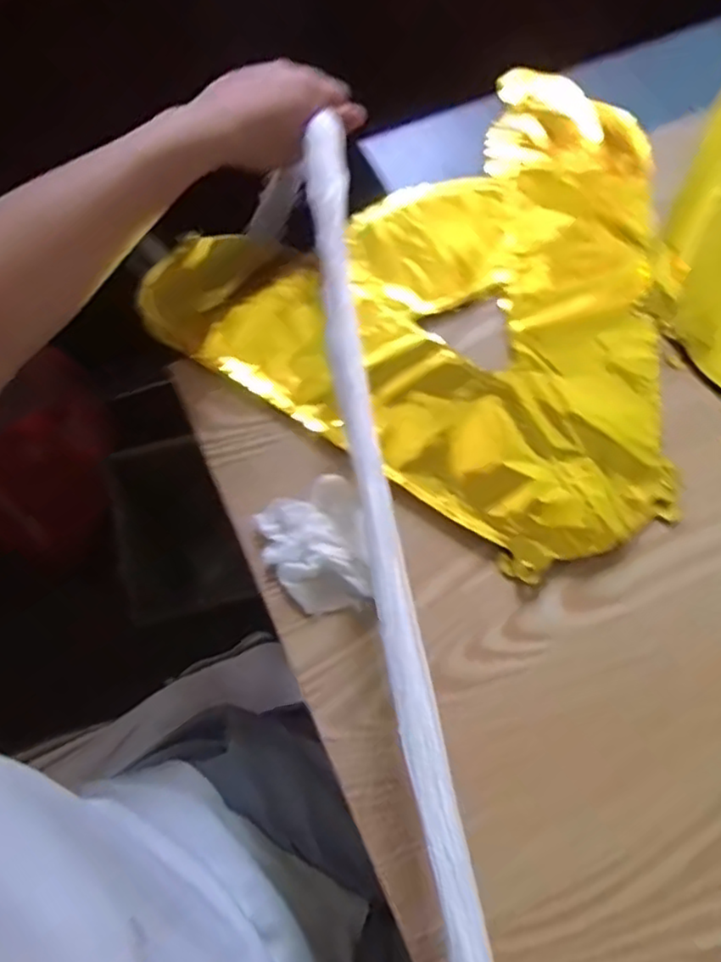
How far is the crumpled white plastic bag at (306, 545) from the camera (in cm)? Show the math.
Endpoints: (327, 474), (357, 611)
Actual span ≈ 8.3 cm
Span in pixels = √((357 - 327)² + (611 - 474)²) = 140 px
Focal length ≈ 680 px
Depth = focal length × actual span / span in pixels = 680 × 8.3 / 140 = 40.3 cm
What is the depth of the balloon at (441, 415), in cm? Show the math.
Endpoints: (171, 348), (627, 111)
Actual span ≈ 37.2 cm
Span in pixels = √((627 - 171)² + (348 - 111)²) = 514 px
Depth = focal length × actual span / span in pixels = 680 × 37.2 / 514 = 49.2 cm
